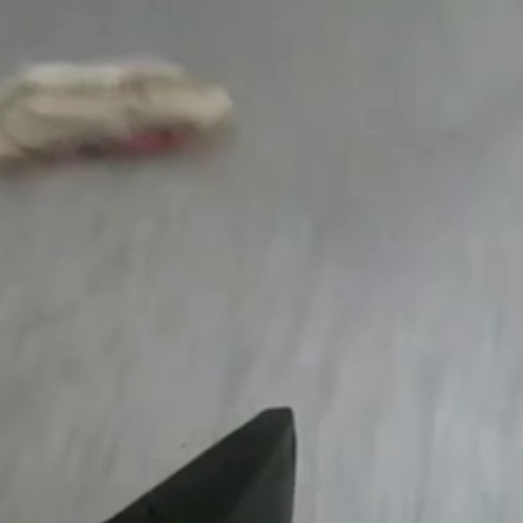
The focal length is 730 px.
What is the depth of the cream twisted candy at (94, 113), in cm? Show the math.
Actual span ≈ 2.5 cm
Edge pixels: (90, 64), (98, 148)
Apparent span = √((98 - 90)² + (148 - 64)²) = 84 px
Depth = focal length · actual span / apparent span = 730 · 2.5 / 84 = 21.7 cm
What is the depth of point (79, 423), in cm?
19.6
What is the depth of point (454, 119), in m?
0.242
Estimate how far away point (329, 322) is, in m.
0.210
